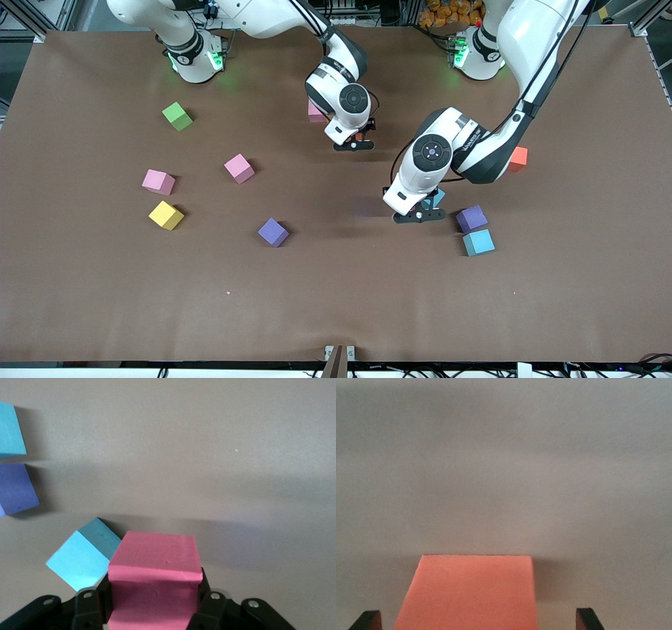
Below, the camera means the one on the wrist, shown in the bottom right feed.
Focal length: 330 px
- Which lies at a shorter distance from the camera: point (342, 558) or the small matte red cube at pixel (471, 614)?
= small matte red cube at pixel (471, 614)
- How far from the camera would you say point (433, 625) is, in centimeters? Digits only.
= 13.3
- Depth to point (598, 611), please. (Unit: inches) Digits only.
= 7.8
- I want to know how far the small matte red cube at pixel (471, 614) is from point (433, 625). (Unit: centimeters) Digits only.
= 1.6
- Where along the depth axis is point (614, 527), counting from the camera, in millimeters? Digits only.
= 173
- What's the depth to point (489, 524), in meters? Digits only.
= 0.173
